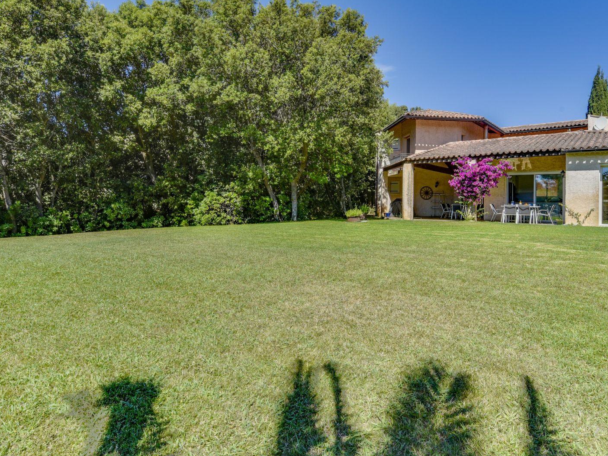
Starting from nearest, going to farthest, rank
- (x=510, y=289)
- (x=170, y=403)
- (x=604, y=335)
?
1. (x=170, y=403)
2. (x=604, y=335)
3. (x=510, y=289)

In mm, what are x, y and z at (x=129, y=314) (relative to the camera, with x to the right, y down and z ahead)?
(-2028, 991, 4441)

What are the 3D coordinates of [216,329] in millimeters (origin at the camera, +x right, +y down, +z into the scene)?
(-890, 1052, 3890)

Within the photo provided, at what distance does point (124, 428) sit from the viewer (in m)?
2.50

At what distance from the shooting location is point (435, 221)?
16296 mm

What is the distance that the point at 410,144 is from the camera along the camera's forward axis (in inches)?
823

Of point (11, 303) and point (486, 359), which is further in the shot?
point (11, 303)

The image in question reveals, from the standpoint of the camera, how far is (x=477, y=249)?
7743 mm

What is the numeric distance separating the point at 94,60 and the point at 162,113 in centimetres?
362

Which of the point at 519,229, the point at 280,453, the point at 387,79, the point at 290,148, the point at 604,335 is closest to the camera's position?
the point at 280,453

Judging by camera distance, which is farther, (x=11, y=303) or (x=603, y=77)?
(x=603, y=77)

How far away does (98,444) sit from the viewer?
2.42 metres

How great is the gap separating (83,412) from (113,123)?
57.9 feet

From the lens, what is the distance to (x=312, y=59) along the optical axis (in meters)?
15.5

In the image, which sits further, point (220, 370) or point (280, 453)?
point (220, 370)

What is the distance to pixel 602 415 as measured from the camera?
223 centimetres

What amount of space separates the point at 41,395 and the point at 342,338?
242 centimetres

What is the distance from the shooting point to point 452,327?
144 inches

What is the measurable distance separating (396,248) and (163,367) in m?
6.23

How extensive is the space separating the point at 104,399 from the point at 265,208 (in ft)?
53.8

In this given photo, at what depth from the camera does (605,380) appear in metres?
2.57

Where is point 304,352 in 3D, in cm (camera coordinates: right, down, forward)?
(4, 113, 332)

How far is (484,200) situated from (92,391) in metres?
17.5
